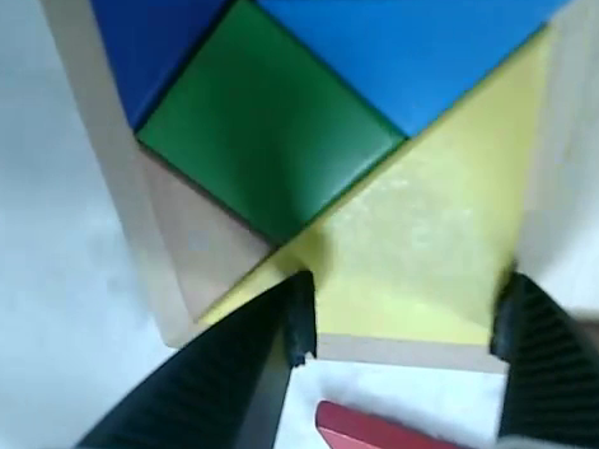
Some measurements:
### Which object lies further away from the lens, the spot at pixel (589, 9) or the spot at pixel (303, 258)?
The spot at pixel (303, 258)

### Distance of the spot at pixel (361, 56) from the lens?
11.2 centimeters

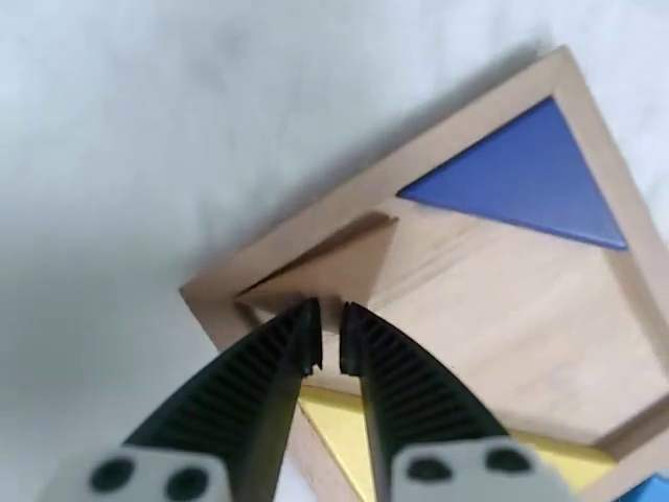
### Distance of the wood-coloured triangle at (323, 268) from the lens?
12.8 centimeters

